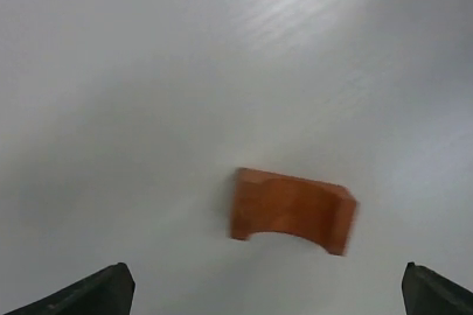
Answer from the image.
Compared with the jaws, is the reddish-brown arch block at column 317, row 211 on the left or the right?
1. right
2. left
-> 1. right
How far in front of the tool tip does the reddish-brown arch block at column 317, row 211 sit along the gripper's axis, ignoring sideways offset?
1. 7 cm
2. 11 cm
3. 5 cm
4. 3 cm
-> 1. 7 cm
